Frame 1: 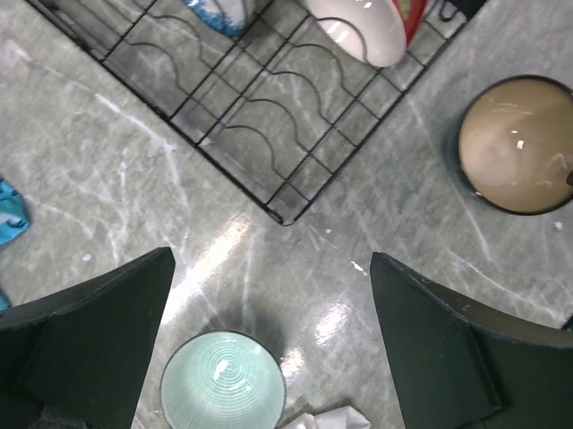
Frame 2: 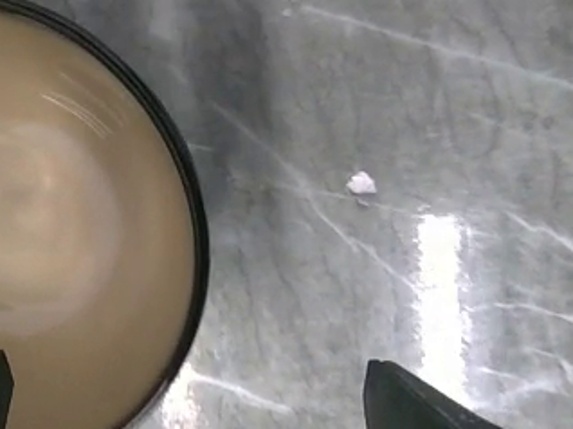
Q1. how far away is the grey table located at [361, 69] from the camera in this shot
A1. 22.8 centimeters.

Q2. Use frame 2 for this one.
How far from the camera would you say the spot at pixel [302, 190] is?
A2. Estimated at 23.3 centimeters.

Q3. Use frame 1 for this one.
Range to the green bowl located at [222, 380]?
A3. I'd say 34.3 centimeters.

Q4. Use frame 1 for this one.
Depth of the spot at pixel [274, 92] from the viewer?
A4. The spot at pixel [274, 92] sits about 36.8 centimeters away.

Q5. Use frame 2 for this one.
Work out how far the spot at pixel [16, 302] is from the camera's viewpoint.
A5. Close to 23.5 centimeters.

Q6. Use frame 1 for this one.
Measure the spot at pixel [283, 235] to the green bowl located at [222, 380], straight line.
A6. The distance is about 15.6 centimeters.

